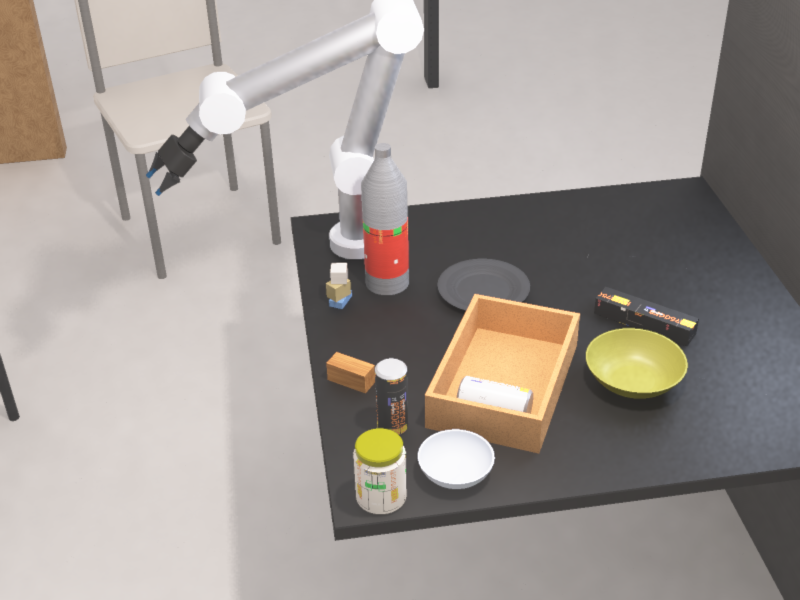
Tell me how far into the scene the spot at (211,154) sits, measured from the camera.
A) 8.67 m
B) 3.97 m
B

camera to the block at (338,290) distance pls
A) 2.14 m
B) 6.45 m
C) 3.71 m
A

If you stretched a string from the bowl at (636,362) straight to the box at (646,315), how long would it be?
A) 0.37 m
B) 0.11 m
C) 0.20 m
B

What is the distance between the camera and the bowl at (636,362)?
A) 1.07 m
B) 2.00 m
C) 0.58 m
B

the depth at the box at (646,315)?
A) 0.95 m
B) 3.04 m
C) 2.06 m
D) 1.40 m
C

Which sits further from the lens, the spot at (682,86) or the spot at (173,235)?
A) the spot at (682,86)
B) the spot at (173,235)
A

